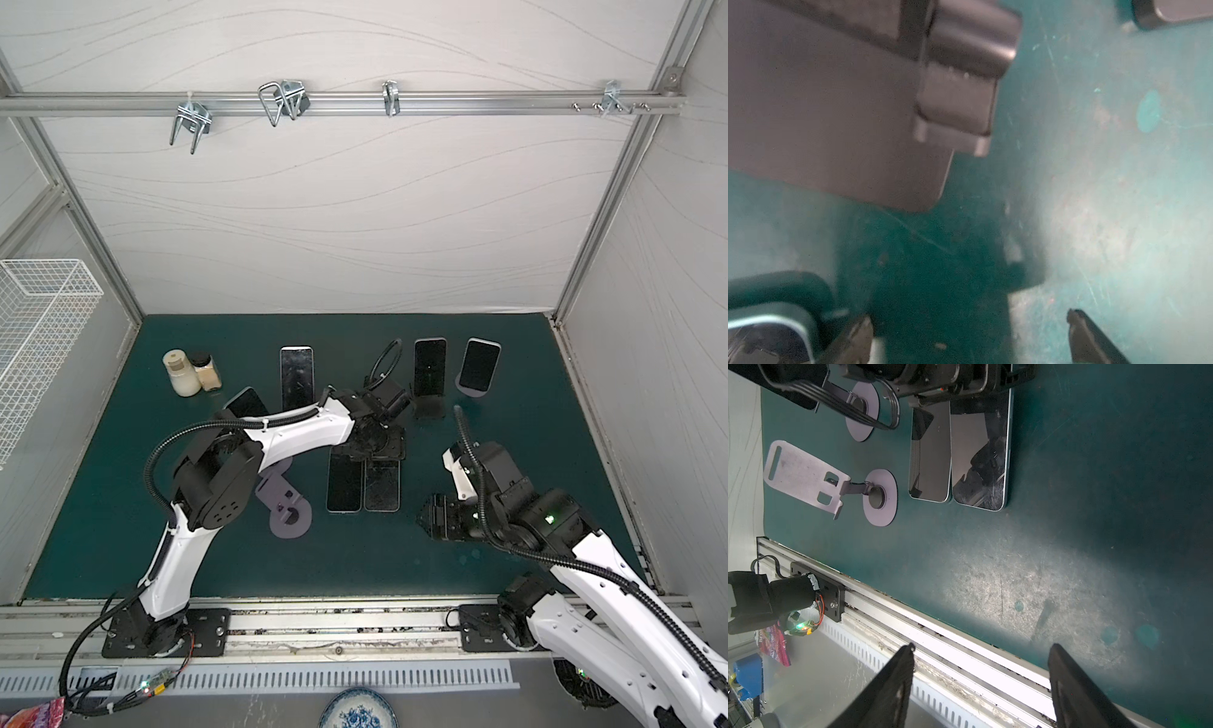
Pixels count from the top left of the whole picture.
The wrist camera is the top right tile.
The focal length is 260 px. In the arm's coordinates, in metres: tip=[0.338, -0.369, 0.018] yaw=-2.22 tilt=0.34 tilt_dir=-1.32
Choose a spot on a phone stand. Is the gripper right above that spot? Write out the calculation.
Phone stand: pixel (818, 109)
Where the gripper would land: (955, 309)
Error right in the picture ≈ -0.042 m
Error up in the picture ≈ 0.072 m
Picture right, in the arm's axes = (cos(yaw), sin(yaw)) = (cos(-2.22), sin(-2.22)) = (-0.605, -0.797)
Picture up, in the arm's axes = (-sin(yaw), cos(yaw)) = (0.797, -0.605)
Move = error right × picture right + error up × picture up = -0.042 × (-0.605, -0.797) + 0.072 × (0.797, -0.605) = (0.083, -0.010) m
Target = tip + move = (0.338, -0.369) + (0.083, -0.010) = (0.421, -0.379) m
Distance to move = √(0.083² + (-0.010)²) = 0.084 m
Lined up (within 0.02 m)? 0.084 ≥ 0.02, so no
